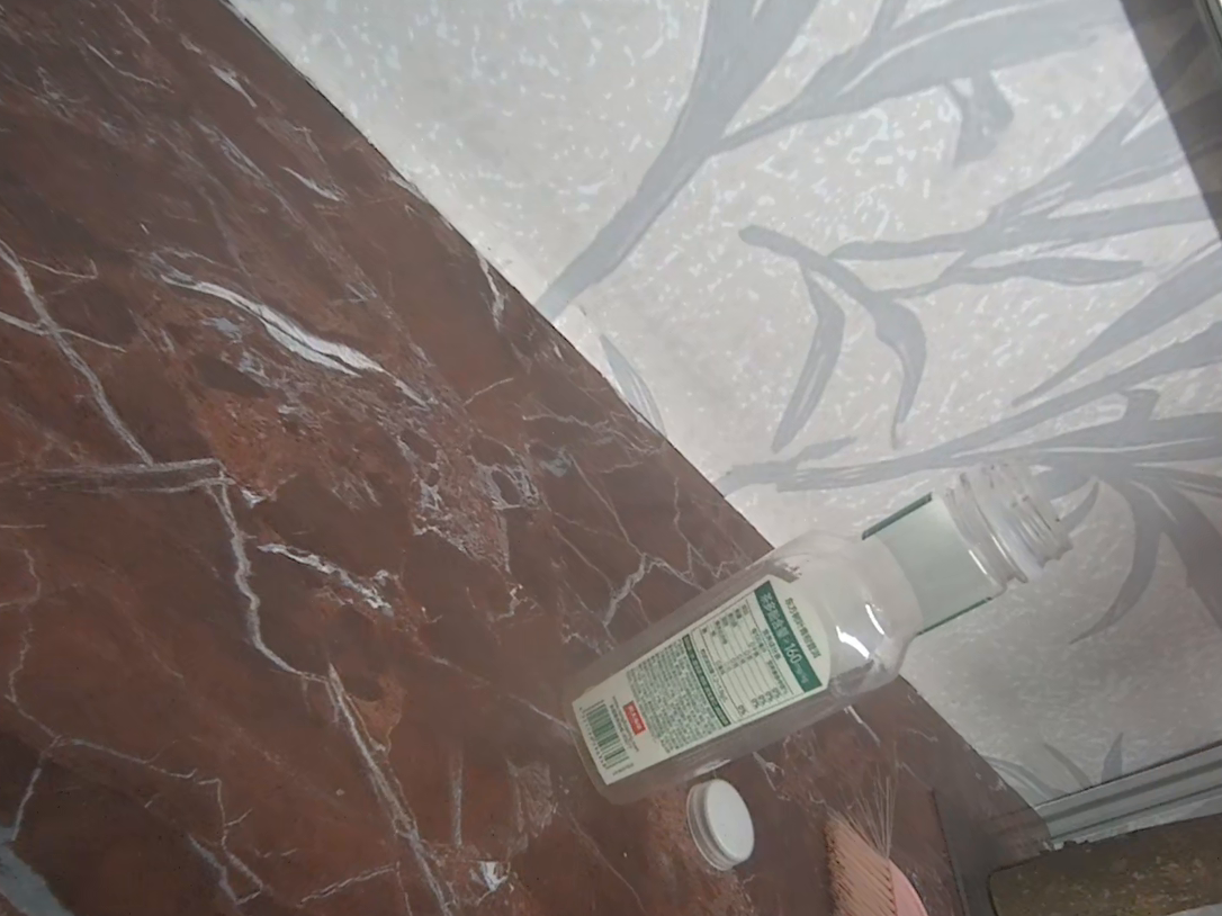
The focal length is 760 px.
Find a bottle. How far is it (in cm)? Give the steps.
Position in the image: (800, 636)
Endpoints: (583, 753), (1043, 498)
Span in the image = √((1043 − 583)² + (753 − 498)²) = 526 px
Physical span ≈ 19.7 cm
Depth = focal length × physical span ÷ span in the image = 760 × 19.7 ÷ 526 = 28.5 cm
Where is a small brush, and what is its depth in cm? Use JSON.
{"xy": [875, 898], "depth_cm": 46.1}
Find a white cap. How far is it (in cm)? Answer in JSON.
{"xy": [718, 814], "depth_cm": 37.9}
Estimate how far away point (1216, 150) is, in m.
0.461
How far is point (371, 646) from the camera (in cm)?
28.3
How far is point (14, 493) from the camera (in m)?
0.216
